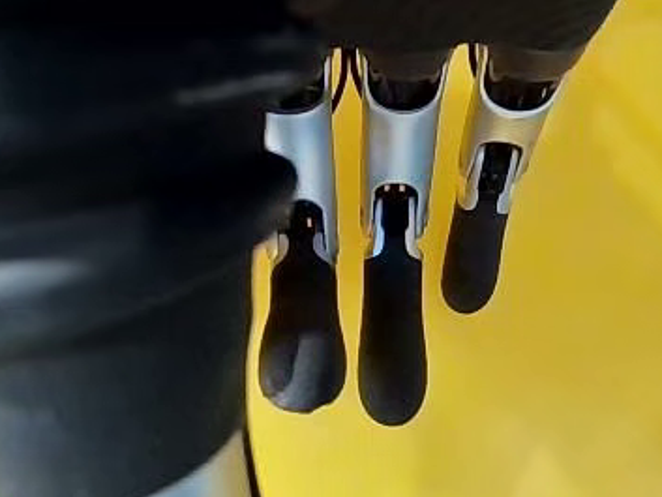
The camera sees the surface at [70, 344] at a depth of 0.05 m.
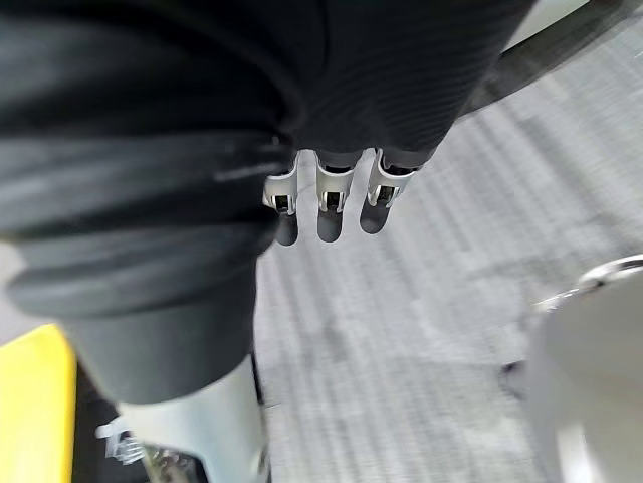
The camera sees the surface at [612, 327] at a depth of 0.17 m.
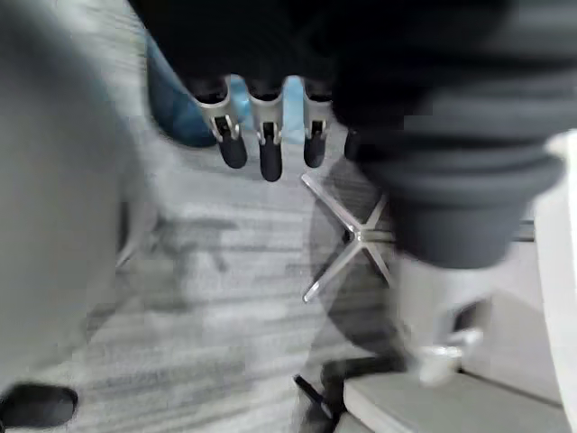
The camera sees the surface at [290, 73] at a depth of 0.08 m.
